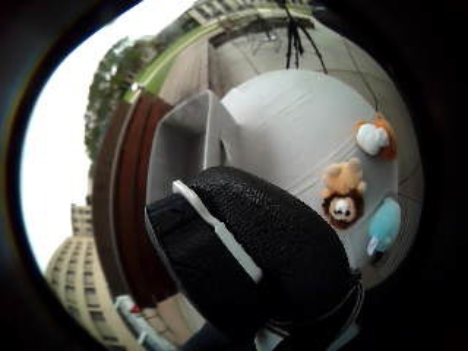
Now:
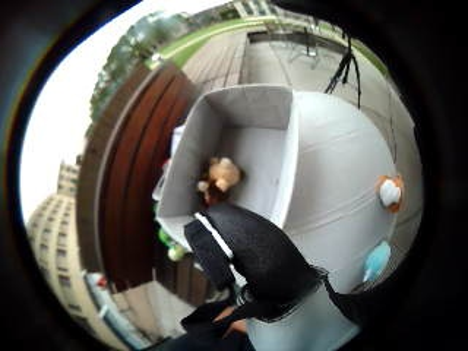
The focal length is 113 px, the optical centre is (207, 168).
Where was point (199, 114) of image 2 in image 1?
[161, 137]
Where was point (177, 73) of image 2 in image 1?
[154, 100]
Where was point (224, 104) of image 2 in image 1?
[178, 121]
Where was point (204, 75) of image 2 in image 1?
[179, 93]
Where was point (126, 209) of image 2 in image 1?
[140, 231]
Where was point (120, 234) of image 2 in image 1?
[139, 255]
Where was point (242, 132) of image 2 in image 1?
[201, 138]
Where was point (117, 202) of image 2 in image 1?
[130, 226]
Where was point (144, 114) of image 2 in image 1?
[134, 145]
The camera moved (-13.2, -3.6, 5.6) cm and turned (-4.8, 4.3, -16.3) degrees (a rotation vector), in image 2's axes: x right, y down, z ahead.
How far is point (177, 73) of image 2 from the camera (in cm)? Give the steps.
Same point in image 1: (154, 100)
Lens distortion: too large to triangulate
Estimated depth ≈ 105.6 cm
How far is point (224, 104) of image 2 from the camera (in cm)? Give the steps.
Same point in image 1: (178, 121)
Lens distortion: too large to triangulate
Estimated depth ≈ 30.1 cm
